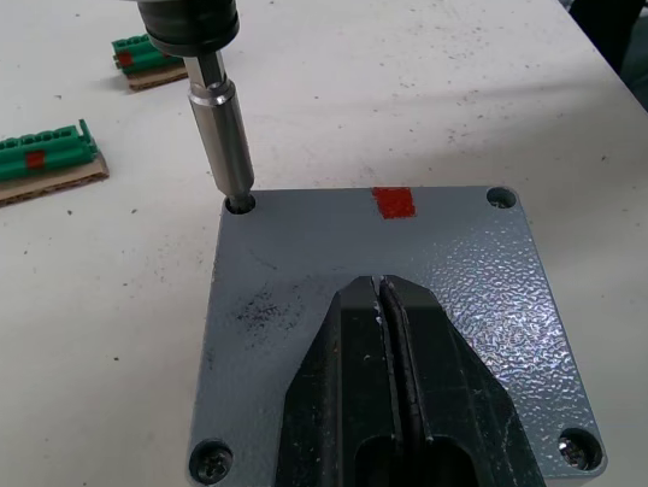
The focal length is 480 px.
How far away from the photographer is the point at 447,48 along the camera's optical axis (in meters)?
0.266

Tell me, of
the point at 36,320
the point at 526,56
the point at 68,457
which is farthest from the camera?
the point at 526,56

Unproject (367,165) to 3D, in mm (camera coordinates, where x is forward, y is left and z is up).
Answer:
(207, -19, 34)

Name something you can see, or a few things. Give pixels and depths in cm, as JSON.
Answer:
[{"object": "lid", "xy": [319, 248], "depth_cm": 11.4}]

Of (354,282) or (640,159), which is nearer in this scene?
(354,282)

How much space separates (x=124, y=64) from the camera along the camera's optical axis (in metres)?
0.232

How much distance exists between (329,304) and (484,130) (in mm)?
154

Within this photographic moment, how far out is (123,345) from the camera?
0.152 meters

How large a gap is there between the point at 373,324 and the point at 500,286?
0.041 m

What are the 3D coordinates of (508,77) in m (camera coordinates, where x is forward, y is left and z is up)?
(0.250, -0.098, 0.088)

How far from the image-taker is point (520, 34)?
277 millimetres

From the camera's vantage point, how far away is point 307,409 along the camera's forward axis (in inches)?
2.67

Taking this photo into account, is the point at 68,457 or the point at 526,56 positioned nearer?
the point at 68,457

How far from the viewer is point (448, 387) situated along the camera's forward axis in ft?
0.214

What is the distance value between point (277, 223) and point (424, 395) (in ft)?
0.215

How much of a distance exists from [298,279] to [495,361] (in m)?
0.046

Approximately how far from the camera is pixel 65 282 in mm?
168

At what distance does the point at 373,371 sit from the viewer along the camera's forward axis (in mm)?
69
